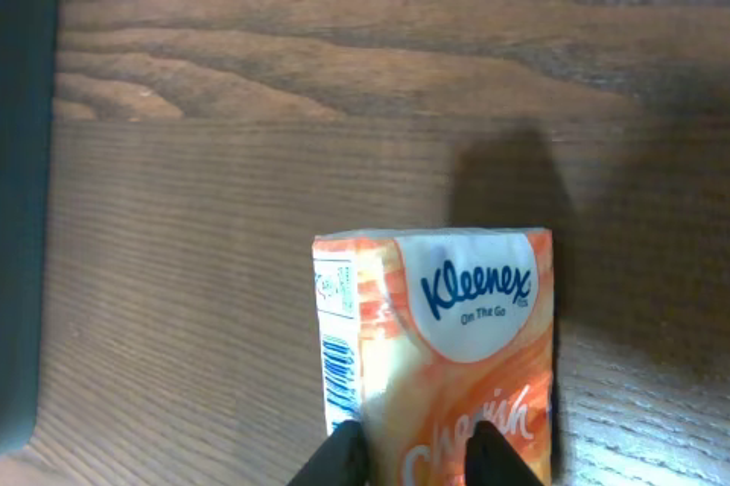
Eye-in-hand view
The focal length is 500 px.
- Give the lateral move that would center the gripper on the orange-and-white Kleenex tissue pack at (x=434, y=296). Answer in cm.
- right: 0.5 centimeters
- Homework: given the wrist camera view, must the robot's hand move up or down to point directly at the orange-and-white Kleenex tissue pack?
- up
